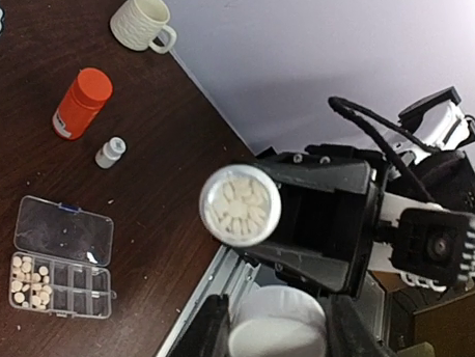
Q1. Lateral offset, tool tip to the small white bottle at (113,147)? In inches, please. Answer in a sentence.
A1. With respect to the gripper tips, the lateral displacement of the small white bottle at (113,147) is 9.0 inches left.

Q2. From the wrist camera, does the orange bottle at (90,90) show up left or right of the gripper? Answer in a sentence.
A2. With the gripper as reference, the orange bottle at (90,90) sits to the left.

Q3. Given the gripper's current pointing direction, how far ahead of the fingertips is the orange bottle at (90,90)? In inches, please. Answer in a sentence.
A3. Measured along the approach axis, the fingertips are short of the orange bottle at (90,90) by 12.5 inches.

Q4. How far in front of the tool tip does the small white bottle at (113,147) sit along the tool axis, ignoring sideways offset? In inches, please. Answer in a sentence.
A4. Looking down the gripper's axis, the fingertips are behind the small white bottle at (113,147) by 13.3 inches.

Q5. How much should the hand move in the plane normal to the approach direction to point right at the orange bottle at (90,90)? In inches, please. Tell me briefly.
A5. It's 9.3 inches left and 1.2 inches down.

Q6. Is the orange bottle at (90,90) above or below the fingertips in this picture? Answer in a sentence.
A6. In the picture, the orange bottle at (90,90) is above the fingertips.

